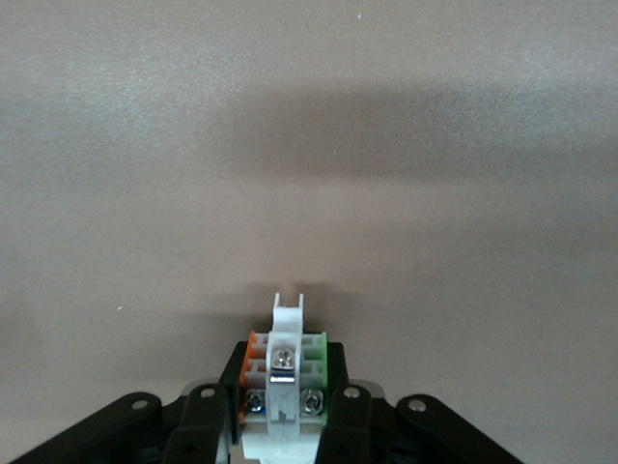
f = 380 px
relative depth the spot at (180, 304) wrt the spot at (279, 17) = 3.3 cm
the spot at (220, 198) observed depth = 14.6 cm
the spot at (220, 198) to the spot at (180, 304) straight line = 5.0 cm
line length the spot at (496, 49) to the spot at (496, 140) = 3.2 cm
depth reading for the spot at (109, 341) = 16.4 cm
